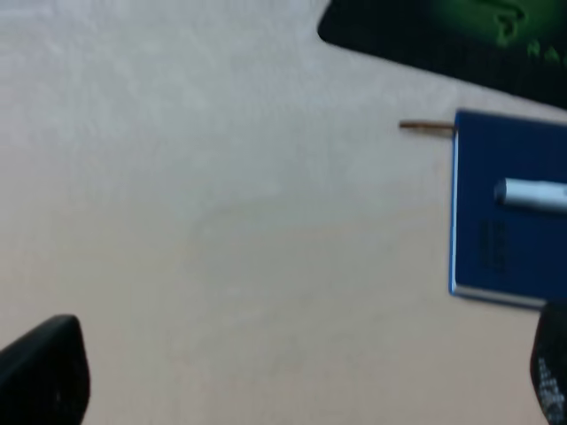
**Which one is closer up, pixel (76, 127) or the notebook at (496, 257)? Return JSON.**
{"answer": "notebook at (496, 257)"}

